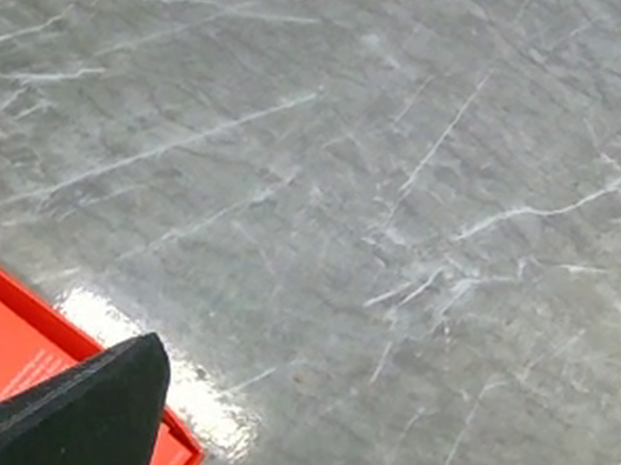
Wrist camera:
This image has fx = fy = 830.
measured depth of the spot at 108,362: 13.3 cm
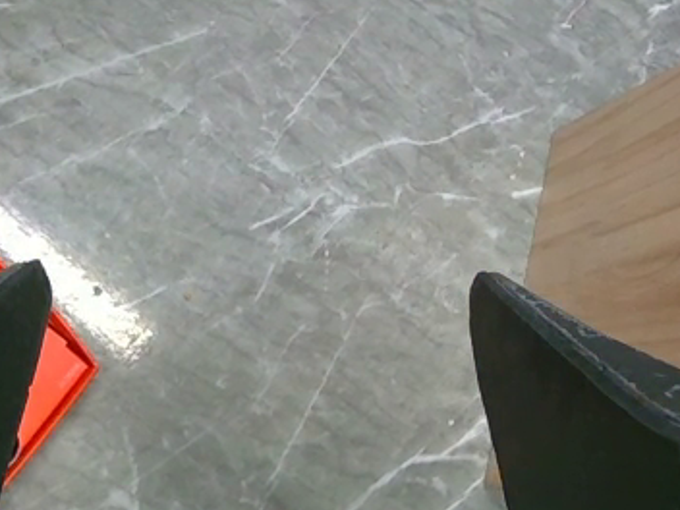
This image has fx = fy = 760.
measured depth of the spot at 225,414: 33.5 cm
